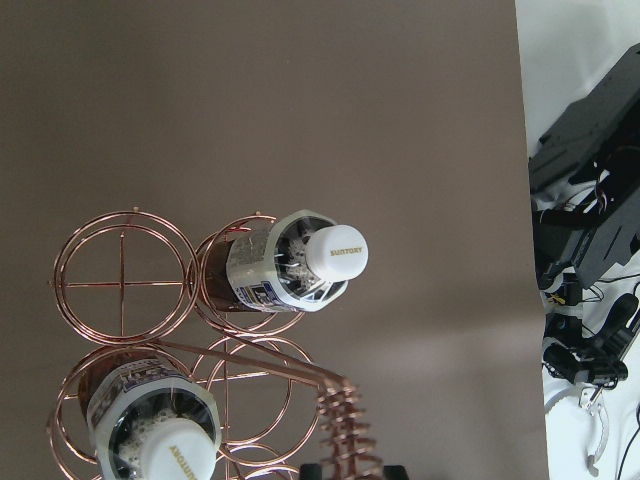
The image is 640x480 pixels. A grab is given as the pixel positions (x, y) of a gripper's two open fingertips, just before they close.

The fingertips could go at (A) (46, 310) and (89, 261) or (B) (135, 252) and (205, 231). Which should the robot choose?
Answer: A

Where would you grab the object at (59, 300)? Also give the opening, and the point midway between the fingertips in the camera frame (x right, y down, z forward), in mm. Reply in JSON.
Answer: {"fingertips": [[70, 222], [98, 246]], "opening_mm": 35, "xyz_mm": [-231, -8, 457]}

